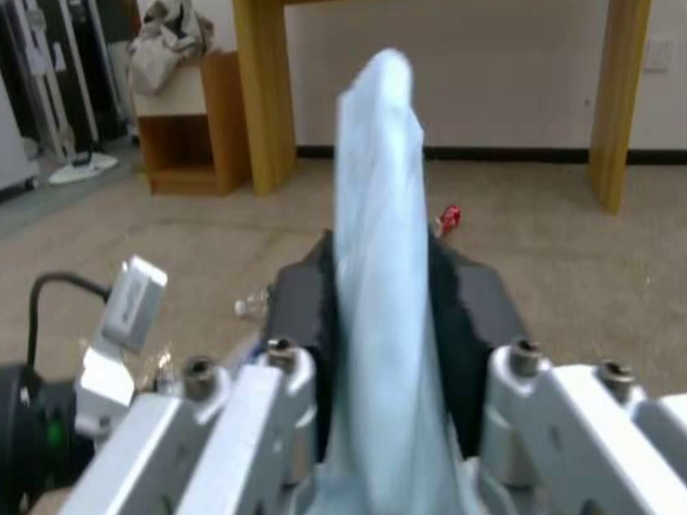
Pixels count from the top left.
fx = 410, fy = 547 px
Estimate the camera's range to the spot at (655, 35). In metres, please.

around 1.57 m

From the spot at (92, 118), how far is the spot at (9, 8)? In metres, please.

around 0.55 m

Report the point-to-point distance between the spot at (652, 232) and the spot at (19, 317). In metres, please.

around 1.89 m

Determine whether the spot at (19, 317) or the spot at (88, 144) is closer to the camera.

the spot at (19, 317)

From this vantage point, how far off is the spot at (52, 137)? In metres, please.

around 2.43 m

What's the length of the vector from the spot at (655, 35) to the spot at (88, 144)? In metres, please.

around 3.01 m

